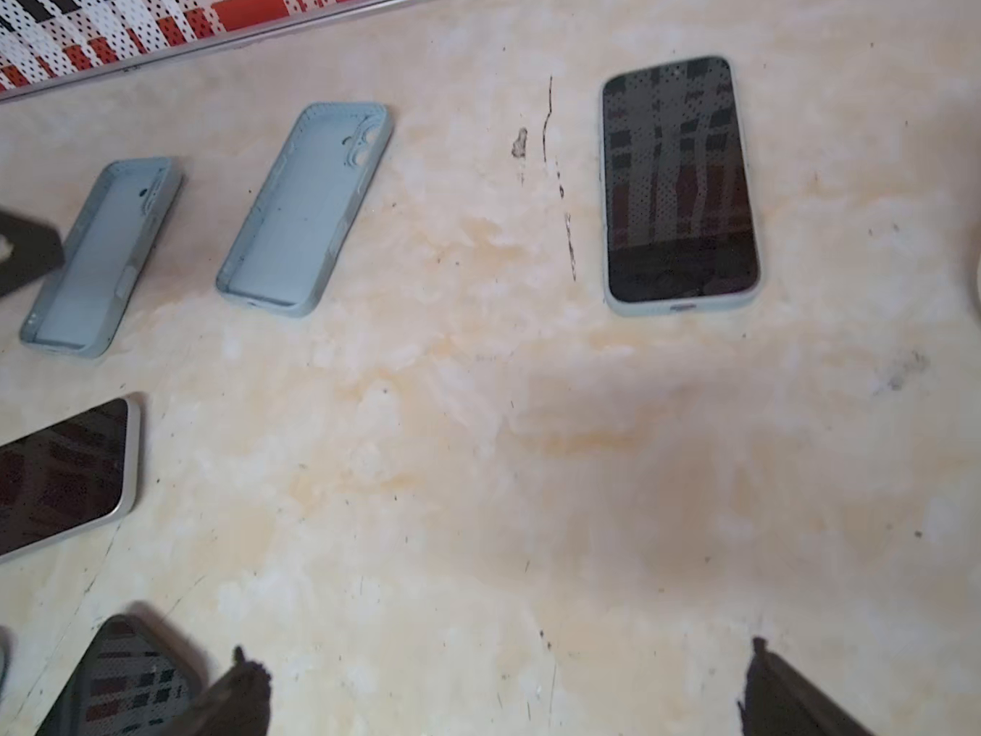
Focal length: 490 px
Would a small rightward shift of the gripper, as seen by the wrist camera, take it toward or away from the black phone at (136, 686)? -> away from
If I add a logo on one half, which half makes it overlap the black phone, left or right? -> left
